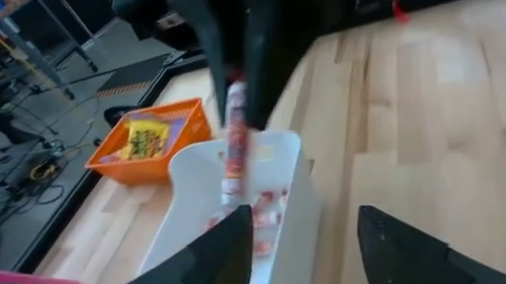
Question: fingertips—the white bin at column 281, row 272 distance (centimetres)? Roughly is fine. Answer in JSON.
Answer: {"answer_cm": 11}

